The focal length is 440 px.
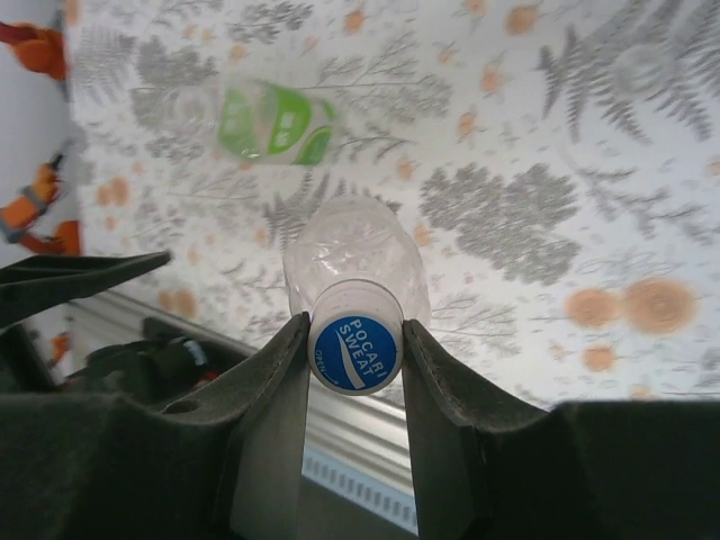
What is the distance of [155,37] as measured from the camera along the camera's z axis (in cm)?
49.9

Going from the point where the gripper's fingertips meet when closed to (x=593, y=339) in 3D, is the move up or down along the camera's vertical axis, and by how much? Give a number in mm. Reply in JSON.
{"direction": "down", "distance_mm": 33}

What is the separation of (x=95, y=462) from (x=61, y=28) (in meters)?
0.820

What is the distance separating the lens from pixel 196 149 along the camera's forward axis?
1.636 ft

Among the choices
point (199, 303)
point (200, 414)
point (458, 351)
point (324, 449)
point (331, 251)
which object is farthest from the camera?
point (199, 303)

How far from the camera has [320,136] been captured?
0.366 meters

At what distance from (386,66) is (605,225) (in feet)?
0.696

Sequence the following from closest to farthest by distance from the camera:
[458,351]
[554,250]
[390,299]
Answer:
[390,299]
[554,250]
[458,351]

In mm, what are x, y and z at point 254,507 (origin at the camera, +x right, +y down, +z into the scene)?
(-18, 39, 72)

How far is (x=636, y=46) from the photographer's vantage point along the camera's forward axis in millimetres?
280

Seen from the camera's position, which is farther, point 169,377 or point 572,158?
point 169,377

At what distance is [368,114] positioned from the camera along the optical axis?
38.3cm

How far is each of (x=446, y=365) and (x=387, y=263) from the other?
76mm

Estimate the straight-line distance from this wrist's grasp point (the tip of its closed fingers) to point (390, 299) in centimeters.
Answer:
1.6

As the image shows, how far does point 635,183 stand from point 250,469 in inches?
12.37

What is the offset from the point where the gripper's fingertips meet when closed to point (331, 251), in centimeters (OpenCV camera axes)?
(-1.0, -2.6, 2.2)

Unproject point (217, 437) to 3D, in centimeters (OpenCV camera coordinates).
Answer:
(-1.7, 2.0, 5.2)

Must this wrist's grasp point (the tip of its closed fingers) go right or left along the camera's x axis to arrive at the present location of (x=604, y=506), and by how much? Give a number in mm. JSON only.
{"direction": "right", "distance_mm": 20}

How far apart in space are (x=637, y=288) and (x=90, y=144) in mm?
664

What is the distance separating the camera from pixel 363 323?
128 millimetres

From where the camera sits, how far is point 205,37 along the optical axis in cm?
46.2

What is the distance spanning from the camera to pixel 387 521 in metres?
0.458

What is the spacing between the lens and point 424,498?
0.096 meters

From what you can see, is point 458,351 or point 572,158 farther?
point 458,351

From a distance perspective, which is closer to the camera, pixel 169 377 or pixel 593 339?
pixel 593 339

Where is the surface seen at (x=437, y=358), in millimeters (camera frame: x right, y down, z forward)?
(18, 21, 104)
